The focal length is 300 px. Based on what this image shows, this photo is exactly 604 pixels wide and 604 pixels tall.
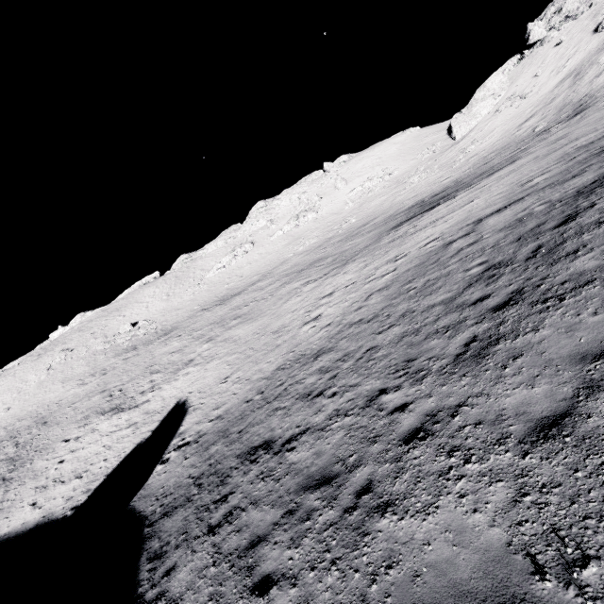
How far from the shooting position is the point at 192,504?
10.0m

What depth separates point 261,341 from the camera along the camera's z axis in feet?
77.0

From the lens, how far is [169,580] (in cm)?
728

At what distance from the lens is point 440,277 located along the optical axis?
39.4 ft

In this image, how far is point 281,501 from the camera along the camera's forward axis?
7.02 metres

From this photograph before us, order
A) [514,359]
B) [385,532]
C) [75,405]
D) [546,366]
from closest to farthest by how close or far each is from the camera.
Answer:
[385,532] → [546,366] → [514,359] → [75,405]

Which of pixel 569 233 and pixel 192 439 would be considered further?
pixel 192 439

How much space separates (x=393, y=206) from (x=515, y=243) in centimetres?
3891

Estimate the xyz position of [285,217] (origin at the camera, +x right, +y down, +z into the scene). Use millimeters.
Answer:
(-3914, -20015, 71562)

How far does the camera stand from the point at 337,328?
615 inches

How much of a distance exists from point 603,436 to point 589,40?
6062 cm

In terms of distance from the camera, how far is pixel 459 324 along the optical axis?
825 centimetres

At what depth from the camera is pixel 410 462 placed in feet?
17.6

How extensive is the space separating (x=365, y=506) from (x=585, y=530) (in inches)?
119

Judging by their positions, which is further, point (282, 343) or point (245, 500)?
point (282, 343)

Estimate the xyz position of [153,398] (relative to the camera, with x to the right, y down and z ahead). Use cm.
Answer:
(-1279, 832, 2598)

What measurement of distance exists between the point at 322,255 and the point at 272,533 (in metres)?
36.1

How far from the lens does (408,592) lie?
3684 mm

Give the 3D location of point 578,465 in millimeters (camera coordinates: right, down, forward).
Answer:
(3325, 1965, 3625)

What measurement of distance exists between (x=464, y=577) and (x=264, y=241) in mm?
66221

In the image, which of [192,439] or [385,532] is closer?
[385,532]

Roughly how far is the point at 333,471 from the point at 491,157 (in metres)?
43.8

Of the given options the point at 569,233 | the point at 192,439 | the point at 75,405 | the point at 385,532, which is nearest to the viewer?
the point at 385,532
